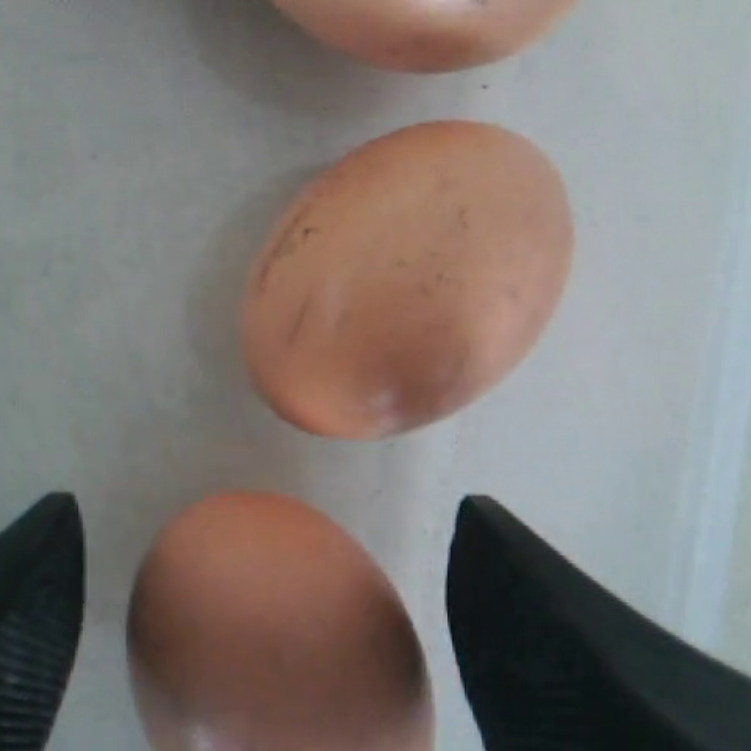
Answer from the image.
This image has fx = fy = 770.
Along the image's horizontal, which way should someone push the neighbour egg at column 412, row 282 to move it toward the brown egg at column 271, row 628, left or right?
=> left
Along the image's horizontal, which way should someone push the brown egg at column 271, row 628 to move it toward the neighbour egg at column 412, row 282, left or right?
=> right
